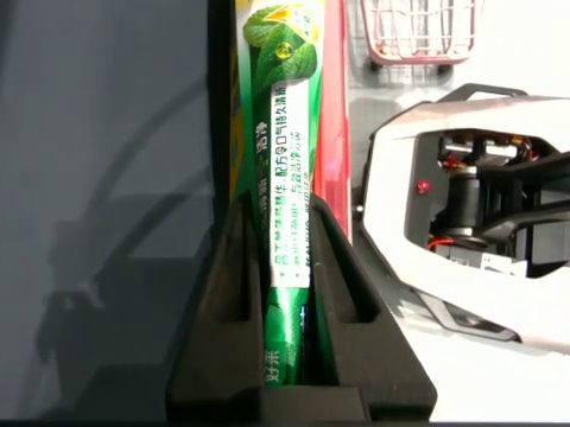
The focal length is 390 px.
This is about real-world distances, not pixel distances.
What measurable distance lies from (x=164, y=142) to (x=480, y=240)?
0.84 metres

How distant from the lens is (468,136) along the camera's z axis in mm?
926

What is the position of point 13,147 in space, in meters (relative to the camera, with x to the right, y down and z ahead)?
(-0.123, -0.030, 0.165)

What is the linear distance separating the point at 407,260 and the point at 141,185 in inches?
29.72

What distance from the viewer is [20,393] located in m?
0.14

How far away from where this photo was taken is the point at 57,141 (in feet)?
0.54

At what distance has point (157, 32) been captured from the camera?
17.8 centimetres

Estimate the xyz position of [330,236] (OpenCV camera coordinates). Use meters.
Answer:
(0.012, 0.006, 0.106)

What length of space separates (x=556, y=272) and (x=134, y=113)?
0.88 metres

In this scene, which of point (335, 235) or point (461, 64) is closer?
point (335, 235)

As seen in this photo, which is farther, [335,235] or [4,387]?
[4,387]

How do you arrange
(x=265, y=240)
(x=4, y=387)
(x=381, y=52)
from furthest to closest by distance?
(x=381, y=52) > (x=4, y=387) > (x=265, y=240)

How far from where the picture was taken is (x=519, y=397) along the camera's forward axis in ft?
3.19

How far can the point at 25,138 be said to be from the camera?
0.17 m

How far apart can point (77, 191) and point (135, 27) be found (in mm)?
83

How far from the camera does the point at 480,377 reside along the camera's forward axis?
972 millimetres

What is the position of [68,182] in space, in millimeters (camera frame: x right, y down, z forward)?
(-94, -14, 160)

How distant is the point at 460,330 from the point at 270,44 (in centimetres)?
93.8

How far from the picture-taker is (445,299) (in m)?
0.82

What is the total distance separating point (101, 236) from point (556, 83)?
1305 mm

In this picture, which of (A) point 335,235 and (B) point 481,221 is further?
(B) point 481,221

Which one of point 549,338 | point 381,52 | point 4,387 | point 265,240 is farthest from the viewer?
point 381,52

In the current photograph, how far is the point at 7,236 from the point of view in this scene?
156mm
